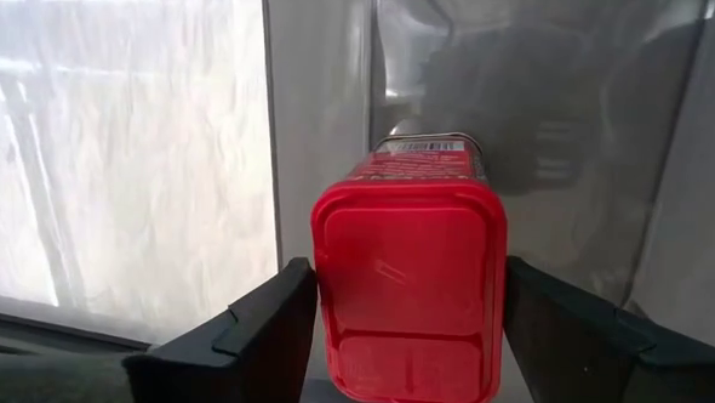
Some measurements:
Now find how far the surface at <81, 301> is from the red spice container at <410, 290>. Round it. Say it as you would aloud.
twenty-three centimetres
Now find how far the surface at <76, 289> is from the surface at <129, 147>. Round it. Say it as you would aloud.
ten centimetres
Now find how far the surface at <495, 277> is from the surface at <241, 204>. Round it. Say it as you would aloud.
fourteen centimetres
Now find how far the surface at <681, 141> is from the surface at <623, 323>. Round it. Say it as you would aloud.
thirteen centimetres
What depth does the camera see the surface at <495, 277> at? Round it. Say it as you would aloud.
nine centimetres
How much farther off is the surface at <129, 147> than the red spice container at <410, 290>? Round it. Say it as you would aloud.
ten centimetres
